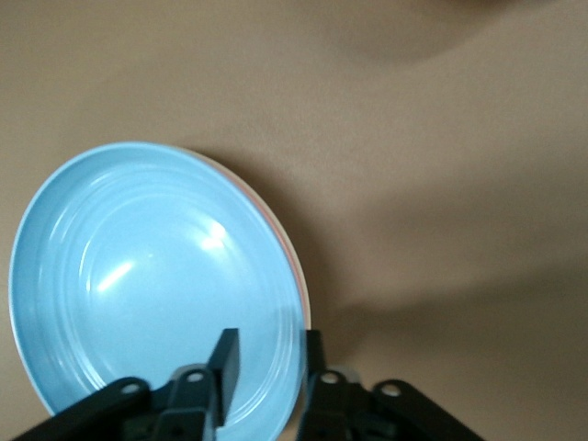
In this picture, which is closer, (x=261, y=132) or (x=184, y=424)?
(x=184, y=424)

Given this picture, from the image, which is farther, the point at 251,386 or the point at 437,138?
the point at 251,386

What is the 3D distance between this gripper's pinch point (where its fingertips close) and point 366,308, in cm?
6.8

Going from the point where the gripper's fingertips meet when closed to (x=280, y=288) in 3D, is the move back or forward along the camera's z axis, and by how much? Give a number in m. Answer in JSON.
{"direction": "forward", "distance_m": 0.037}

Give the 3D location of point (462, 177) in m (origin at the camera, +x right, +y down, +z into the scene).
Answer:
(0.088, -0.023, 0.187)

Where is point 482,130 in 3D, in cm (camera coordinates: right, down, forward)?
(9.6, -4.7, 18.2)

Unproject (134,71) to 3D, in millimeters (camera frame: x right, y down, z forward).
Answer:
(-106, -99, 232)

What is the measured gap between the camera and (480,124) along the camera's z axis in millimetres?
182

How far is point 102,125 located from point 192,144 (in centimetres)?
7.1

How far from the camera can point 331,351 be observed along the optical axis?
0.710 ft

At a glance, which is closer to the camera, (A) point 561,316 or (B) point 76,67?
(A) point 561,316

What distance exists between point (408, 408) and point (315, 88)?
0.166 meters

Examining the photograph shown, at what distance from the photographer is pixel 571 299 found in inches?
7.07

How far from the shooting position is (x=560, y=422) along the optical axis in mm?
187

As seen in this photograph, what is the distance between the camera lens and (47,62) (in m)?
0.249

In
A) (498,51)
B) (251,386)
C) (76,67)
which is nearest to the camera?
(498,51)

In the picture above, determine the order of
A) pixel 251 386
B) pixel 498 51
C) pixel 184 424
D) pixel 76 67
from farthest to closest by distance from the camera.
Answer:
pixel 76 67 > pixel 251 386 > pixel 498 51 > pixel 184 424

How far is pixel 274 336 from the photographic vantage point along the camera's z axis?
0.673ft

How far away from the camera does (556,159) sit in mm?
175

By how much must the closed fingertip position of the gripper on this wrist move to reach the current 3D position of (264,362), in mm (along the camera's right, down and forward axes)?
(-8, 23, 45)

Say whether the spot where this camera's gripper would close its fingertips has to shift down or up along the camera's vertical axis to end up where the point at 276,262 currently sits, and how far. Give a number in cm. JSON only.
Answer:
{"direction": "up", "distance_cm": 3.7}

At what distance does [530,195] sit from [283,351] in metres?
0.155

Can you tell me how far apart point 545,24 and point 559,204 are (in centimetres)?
8.8

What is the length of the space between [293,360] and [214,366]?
79 millimetres

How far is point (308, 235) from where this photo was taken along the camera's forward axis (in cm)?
21.2

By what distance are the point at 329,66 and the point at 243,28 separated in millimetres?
58

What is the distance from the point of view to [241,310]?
21.6cm
